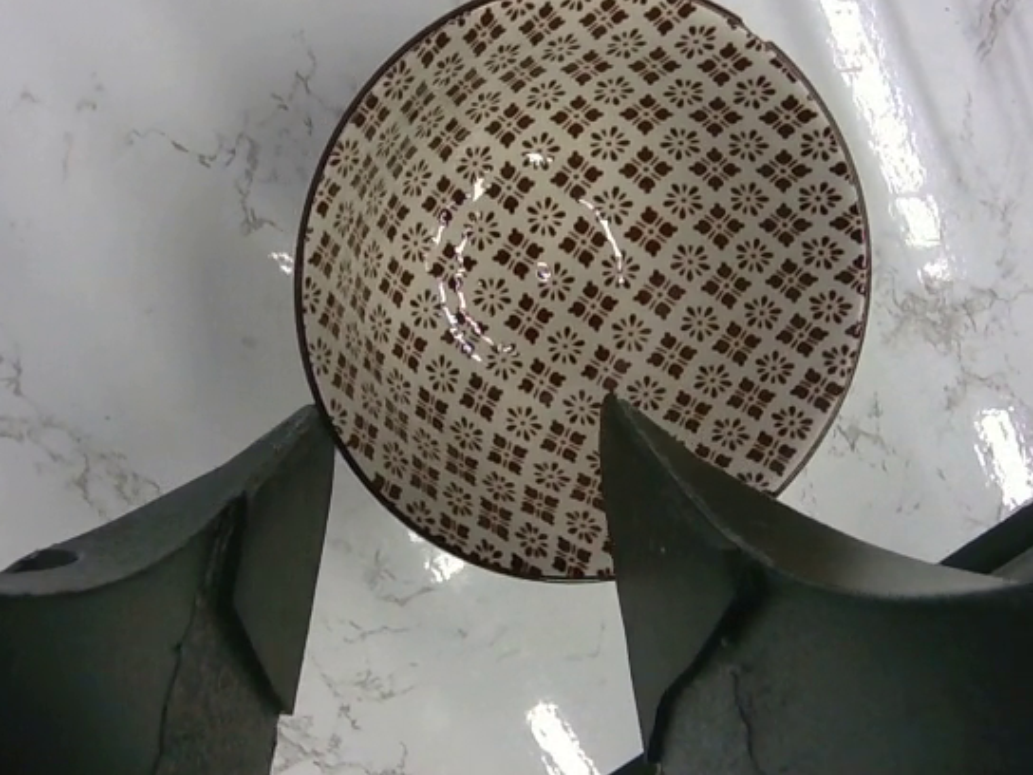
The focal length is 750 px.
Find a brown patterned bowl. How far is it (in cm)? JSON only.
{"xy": [587, 194], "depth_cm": 18.5}
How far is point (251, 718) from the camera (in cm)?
9.7
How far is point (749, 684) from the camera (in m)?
0.07
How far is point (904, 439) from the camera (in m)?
0.23
